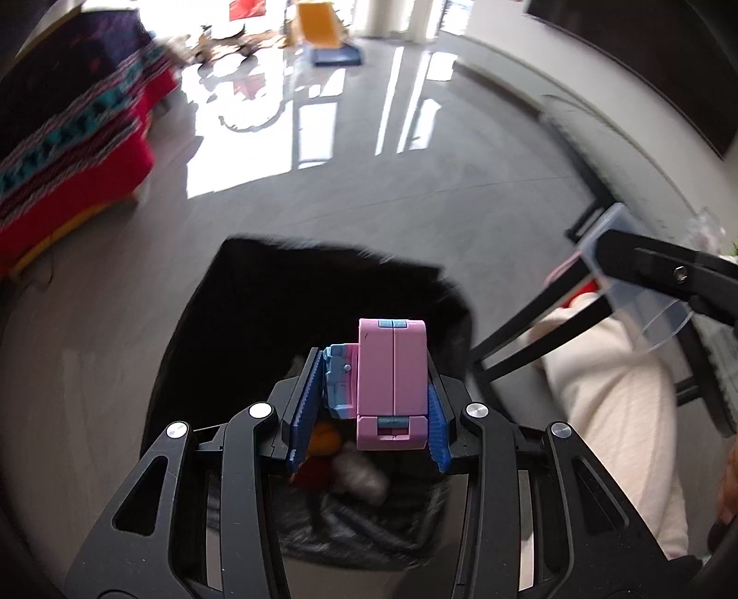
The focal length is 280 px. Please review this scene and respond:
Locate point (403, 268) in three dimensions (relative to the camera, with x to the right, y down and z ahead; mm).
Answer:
(38, -31, 322)

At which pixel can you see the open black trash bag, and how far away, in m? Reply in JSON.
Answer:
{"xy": [276, 299], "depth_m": 0.370}

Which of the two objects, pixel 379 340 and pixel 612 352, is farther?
pixel 612 352

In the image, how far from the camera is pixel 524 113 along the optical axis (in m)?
1.440

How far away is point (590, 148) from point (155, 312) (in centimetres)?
77.0

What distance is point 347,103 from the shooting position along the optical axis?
1.018 meters

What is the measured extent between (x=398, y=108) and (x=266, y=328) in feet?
3.674

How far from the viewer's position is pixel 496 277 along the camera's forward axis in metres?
0.629

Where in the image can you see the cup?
(645, 303)

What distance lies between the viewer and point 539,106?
1279mm

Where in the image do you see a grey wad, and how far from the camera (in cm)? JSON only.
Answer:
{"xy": [360, 473], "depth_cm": 34.6}

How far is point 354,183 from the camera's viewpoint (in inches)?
28.48

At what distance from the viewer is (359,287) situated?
0.355 meters

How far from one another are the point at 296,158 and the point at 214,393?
0.695 m

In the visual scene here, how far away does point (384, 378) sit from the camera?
89 mm

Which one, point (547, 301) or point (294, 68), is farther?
point (294, 68)

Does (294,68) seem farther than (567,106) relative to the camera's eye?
Yes

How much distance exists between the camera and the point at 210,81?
1155 millimetres

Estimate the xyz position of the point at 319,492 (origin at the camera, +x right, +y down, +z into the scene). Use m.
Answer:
(-0.058, 0.224, 0.266)

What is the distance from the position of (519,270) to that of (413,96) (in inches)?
42.62
